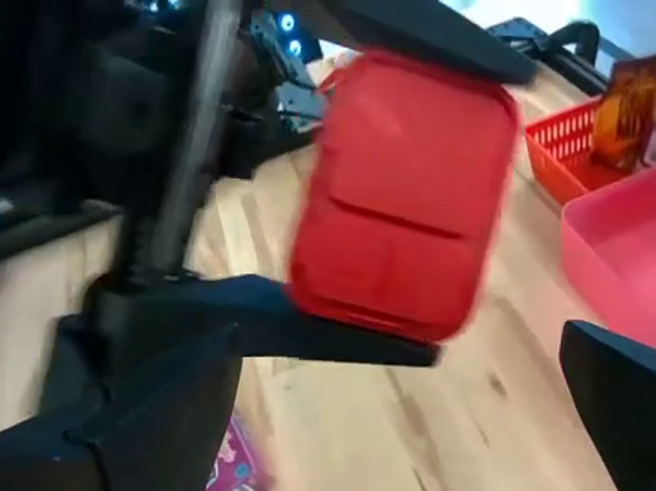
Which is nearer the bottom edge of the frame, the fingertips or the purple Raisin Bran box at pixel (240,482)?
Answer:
The purple Raisin Bran box at pixel (240,482)
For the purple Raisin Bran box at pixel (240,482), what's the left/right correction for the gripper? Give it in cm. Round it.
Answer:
10 cm left
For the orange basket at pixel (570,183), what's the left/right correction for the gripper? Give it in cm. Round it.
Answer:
17 cm right
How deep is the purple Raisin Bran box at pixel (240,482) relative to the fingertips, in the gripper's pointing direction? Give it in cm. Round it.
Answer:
About 15 cm
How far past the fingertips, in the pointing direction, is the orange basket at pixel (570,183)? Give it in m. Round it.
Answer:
About 0.33 m
